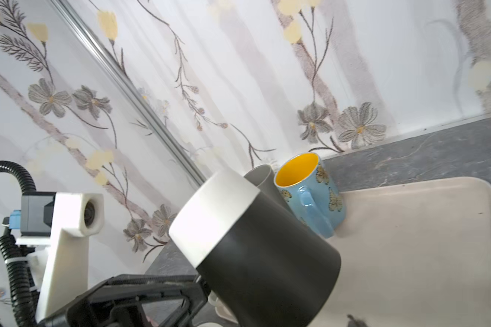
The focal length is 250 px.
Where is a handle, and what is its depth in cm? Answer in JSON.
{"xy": [321, 225], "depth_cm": 37.7}
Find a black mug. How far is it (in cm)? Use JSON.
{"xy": [267, 264], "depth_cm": 15.4}
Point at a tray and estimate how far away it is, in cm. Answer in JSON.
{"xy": [416, 239], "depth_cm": 33.8}
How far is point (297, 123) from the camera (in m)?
0.651
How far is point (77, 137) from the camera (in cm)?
73.5
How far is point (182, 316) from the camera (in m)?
0.191
